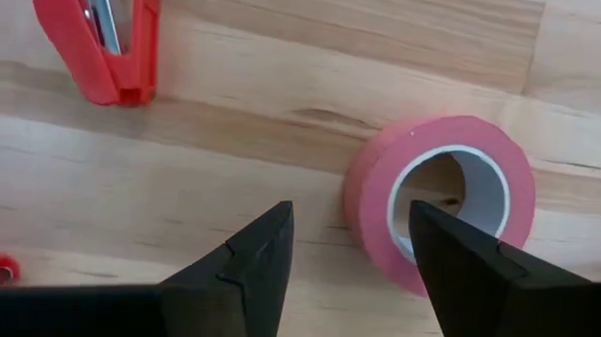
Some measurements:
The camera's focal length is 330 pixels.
To list the pink tape roll after the red stapler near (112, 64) when naming things across the image from one edge to the other, which edge, right or left, do you begin at?
[A] left
[B] right
[A]
When pixel columns are numbered from the left, which object has the smaller column index, the red stapler or the pink tape roll?
[A] the red stapler
[B] the pink tape roll
[A]
